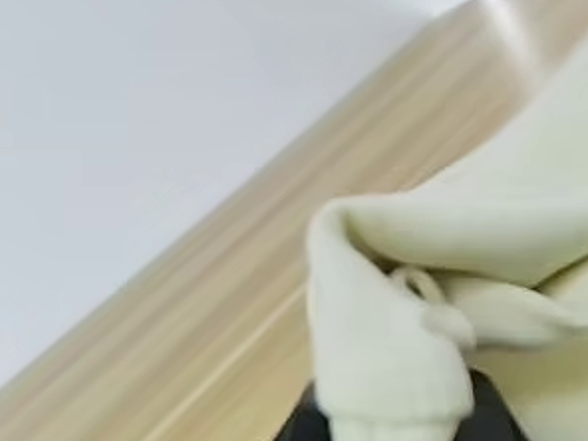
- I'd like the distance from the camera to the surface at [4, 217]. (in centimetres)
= 61.7
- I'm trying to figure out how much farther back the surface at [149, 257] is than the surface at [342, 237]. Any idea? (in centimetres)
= 58.6
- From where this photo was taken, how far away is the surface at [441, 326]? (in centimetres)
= 7.4
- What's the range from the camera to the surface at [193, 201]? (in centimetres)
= 69.3
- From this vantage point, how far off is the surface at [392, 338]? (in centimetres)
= 6.8
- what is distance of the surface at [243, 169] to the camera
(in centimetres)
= 71.9
